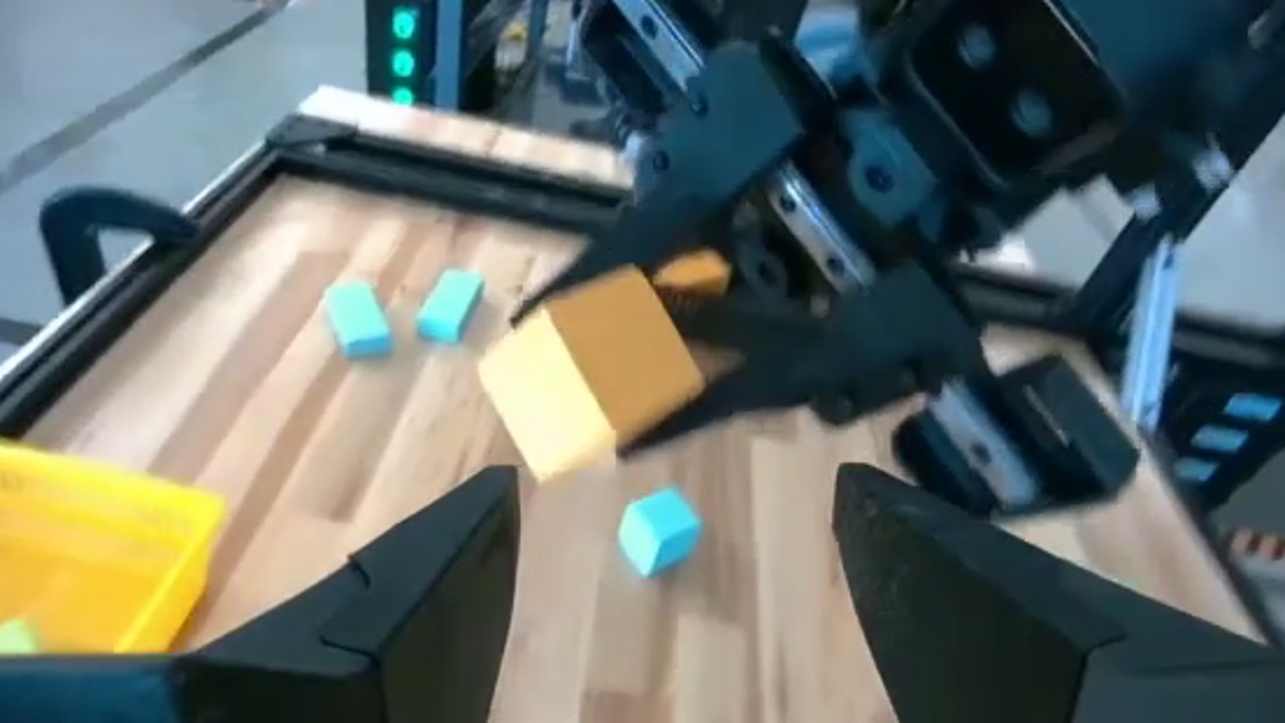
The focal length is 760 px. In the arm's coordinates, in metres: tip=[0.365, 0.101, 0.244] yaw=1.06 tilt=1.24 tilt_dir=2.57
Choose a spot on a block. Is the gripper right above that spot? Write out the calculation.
Block: at (582, 377)
Going straight down, the gripper lands: below the picture
Error right in the picture: about -0.016 m
Error up in the picture: about 0.037 m
Picture right, in the arm's axes = (cos(yaw), sin(yaw)) = (cos(1.06), sin(1.06)) = (0.489, 0.872)
Picture up, in the arm's axes = (-sin(yaw), cos(yaw)) = (-0.872, 0.489)
Move = error right * picture right + error up * picture up = -0.016 * (0.489, 0.872) + 0.037 * (-0.872, 0.489) = (-0.040, 0.004) m
Target = tip + move = (0.365, 0.101) + (-0.040, 0.004) = (0.325, 0.105) m
Distance to move = sqrt((-0.040)^2 + 0.004^2) = 0.040 m
Lined up (within 0.02 m)? 0.040 >= 0.02, so no
